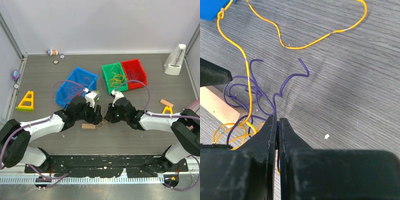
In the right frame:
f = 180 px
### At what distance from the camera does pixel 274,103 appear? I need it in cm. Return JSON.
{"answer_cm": 18.9}

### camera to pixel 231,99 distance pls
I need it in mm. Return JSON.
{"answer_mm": 209}

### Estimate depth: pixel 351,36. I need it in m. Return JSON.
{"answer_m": 0.159}

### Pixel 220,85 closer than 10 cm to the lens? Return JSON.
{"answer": false}

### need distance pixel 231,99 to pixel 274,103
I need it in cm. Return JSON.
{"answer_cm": 5.8}

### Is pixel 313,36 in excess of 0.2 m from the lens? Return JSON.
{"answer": false}

